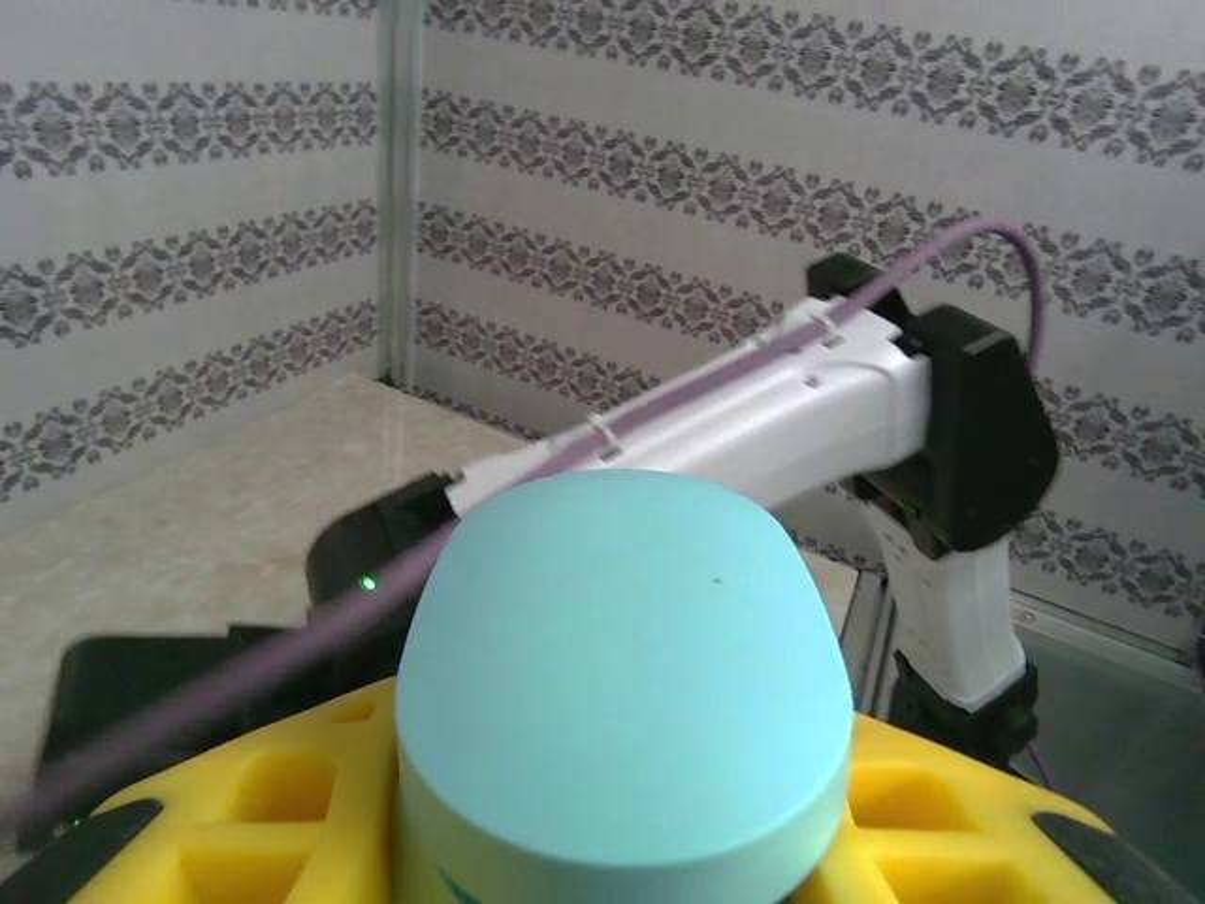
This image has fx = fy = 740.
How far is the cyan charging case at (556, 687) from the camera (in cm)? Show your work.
True size ~ 3.9 cm
Edge pixels: (398, 687), (848, 687)
Apparent size = 848 - 398 = 450 px
Distance = focal length * true size / apparent size = 740 * 3.9 / 450 = 6.4 cm
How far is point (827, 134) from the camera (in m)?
0.716
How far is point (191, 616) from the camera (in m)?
0.618
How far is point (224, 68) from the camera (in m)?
0.703
